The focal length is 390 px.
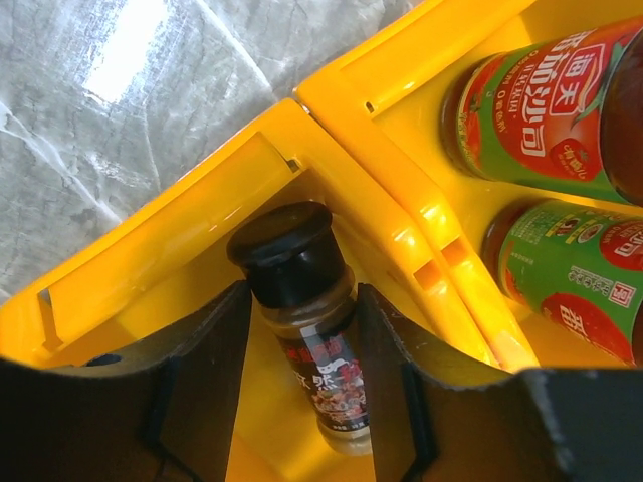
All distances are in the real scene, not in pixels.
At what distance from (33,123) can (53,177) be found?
20mm

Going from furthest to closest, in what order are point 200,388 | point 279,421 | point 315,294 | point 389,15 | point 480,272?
point 279,421
point 389,15
point 315,294
point 480,272
point 200,388

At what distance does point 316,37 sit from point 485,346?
128 mm

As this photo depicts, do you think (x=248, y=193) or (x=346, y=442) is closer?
(x=248, y=193)

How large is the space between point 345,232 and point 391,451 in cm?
10.2

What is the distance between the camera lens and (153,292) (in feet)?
0.540

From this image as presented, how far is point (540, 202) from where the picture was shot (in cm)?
18.9

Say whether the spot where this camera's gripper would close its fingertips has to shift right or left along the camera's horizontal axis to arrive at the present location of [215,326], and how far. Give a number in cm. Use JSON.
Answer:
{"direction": "left", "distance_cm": 2.0}

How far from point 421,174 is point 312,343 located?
0.071m

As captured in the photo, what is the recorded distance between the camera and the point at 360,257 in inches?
6.82

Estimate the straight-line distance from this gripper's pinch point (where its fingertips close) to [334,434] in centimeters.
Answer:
6.3

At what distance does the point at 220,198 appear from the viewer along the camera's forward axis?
122 millimetres

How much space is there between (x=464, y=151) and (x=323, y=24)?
76mm

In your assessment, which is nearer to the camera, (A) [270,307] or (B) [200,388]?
(B) [200,388]

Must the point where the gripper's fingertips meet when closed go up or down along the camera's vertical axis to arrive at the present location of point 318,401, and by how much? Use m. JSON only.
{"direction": "down", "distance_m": 0.043}

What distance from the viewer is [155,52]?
0.466 ft

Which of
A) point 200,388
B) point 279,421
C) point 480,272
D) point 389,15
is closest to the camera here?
point 200,388

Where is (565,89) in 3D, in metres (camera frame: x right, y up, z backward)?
(0.074, 0.046, -0.117)

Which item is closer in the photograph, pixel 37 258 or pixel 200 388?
pixel 200 388

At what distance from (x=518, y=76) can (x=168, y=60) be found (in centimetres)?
12.6

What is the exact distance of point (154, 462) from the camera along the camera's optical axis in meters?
0.069

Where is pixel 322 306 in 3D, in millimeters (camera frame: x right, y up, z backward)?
(1, -22, -135)

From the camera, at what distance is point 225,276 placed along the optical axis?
171 millimetres

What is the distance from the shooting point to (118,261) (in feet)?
0.403

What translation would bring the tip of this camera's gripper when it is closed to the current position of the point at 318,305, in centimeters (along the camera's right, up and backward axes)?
(0.6, -0.4, 1.4)

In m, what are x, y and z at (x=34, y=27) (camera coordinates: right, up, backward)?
(-0.096, 0.073, -0.131)

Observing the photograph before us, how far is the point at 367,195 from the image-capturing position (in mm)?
104
